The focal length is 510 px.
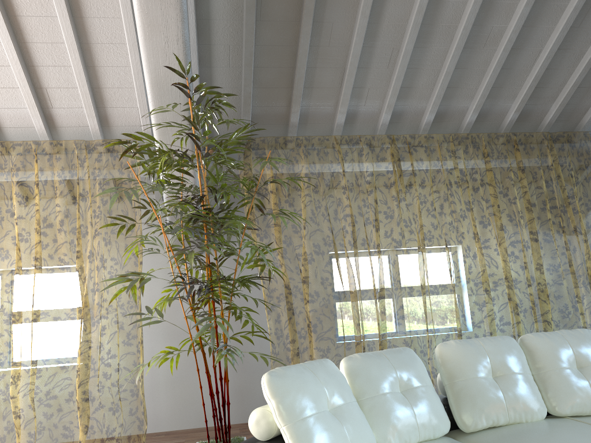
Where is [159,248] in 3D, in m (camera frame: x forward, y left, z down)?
(5.11, 1.36, 0.27)

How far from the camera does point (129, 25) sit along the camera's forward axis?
3.64 meters

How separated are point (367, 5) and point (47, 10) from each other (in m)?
2.26

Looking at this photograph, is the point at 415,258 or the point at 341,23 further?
the point at 415,258

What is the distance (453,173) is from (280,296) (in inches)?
167

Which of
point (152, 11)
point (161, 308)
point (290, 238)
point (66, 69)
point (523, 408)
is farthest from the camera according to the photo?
point (290, 238)

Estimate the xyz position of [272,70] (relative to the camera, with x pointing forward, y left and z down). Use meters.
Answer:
(4.18, 0.19, -1.23)

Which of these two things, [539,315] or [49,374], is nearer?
[539,315]

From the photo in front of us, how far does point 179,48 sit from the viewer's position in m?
3.26

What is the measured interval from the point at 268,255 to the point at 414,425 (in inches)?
334

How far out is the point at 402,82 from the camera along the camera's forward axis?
4468 mm

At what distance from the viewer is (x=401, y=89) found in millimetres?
4524

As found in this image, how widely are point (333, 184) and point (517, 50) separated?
636 centimetres

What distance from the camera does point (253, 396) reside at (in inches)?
196

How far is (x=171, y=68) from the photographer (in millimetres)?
2972

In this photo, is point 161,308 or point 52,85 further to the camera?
point 52,85

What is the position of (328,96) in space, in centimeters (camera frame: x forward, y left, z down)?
(448, -29, -109)

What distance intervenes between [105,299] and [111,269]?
0.96 metres

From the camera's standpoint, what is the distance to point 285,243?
10.7 m

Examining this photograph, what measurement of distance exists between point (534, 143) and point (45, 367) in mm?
10943

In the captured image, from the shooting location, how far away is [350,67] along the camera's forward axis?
13.7 feet

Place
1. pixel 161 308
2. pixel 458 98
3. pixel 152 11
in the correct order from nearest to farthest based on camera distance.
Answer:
pixel 152 11
pixel 161 308
pixel 458 98

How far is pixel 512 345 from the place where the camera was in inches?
104
